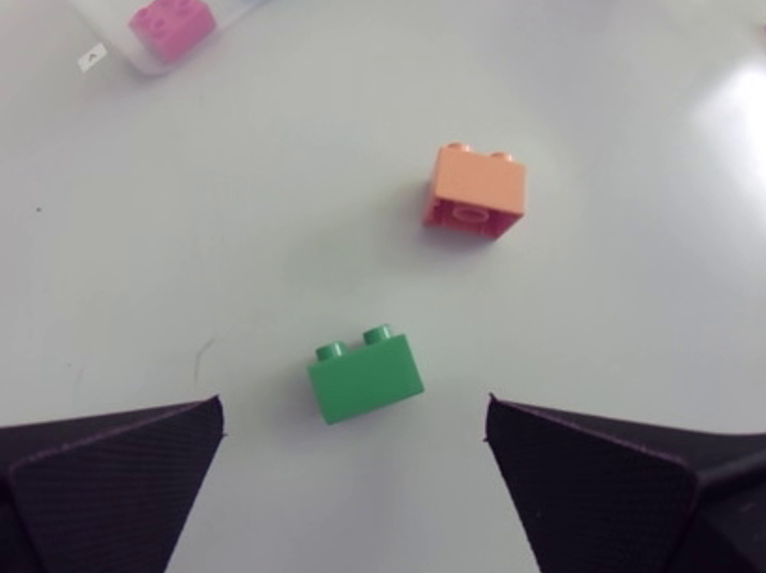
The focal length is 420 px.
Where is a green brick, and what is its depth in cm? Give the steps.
Location: (369, 375)
Endpoints: (312, 390), (413, 355)
Apparent span = sqrt((413 - 312)^2 + (390 - 355)^2) = 107 px
True span ≈ 3.2 cm
Depth = focal length * true span / apparent span = 420 * 3.2 / 107 = 12.6 cm
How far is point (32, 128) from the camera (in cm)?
17.8
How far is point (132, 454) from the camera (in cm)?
6.5
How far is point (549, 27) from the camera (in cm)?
17.4
